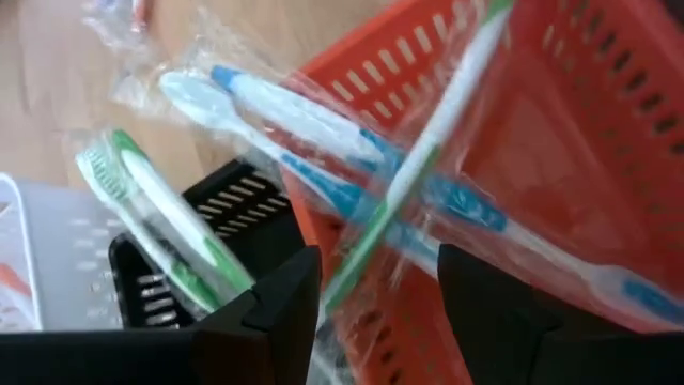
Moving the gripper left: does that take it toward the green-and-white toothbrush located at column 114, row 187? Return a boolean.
True
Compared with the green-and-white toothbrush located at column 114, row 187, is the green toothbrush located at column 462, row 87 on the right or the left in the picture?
Right
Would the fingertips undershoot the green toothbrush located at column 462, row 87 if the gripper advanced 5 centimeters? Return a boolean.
False
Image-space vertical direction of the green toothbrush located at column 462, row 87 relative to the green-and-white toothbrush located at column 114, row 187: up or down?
Up
